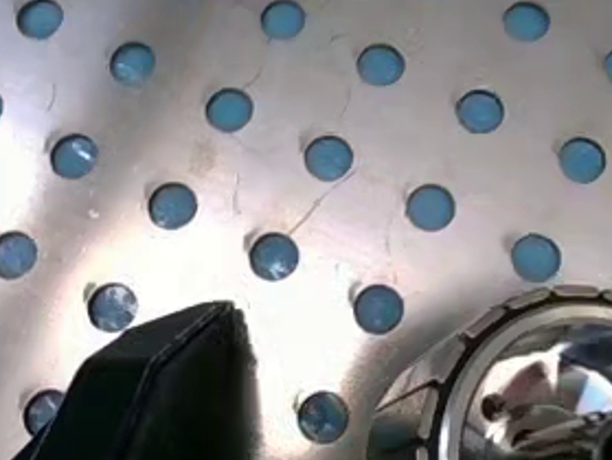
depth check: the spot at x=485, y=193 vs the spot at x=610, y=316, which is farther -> spot at x=485, y=193
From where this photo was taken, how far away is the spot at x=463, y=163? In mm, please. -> 113
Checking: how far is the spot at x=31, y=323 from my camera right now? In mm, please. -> 110
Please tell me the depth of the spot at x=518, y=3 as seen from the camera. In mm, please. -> 119
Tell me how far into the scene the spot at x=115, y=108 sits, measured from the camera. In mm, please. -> 117
